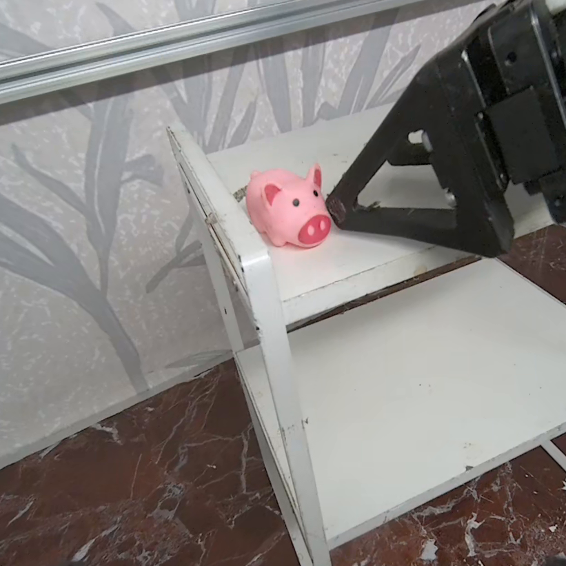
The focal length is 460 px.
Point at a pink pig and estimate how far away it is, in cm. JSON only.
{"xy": [283, 198], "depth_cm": 20.4}
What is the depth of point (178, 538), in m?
0.486
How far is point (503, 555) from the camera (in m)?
0.429
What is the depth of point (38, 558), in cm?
49.0
